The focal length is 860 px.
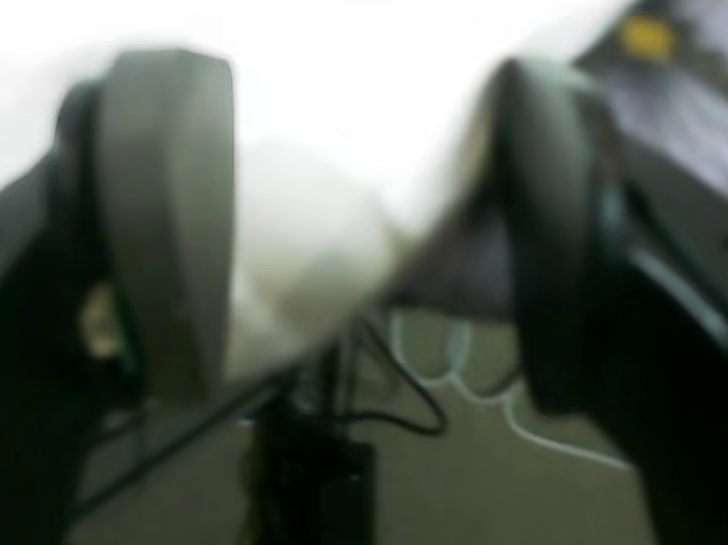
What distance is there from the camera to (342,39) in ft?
0.359

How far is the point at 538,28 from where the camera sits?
0.111 m

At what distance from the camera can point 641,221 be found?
0.275 feet

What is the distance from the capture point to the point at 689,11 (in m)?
0.110

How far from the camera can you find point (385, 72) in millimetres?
108

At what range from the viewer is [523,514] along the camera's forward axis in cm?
82.1

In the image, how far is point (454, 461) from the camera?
832 millimetres

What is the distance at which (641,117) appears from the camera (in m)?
0.112

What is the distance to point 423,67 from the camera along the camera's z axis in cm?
10.7
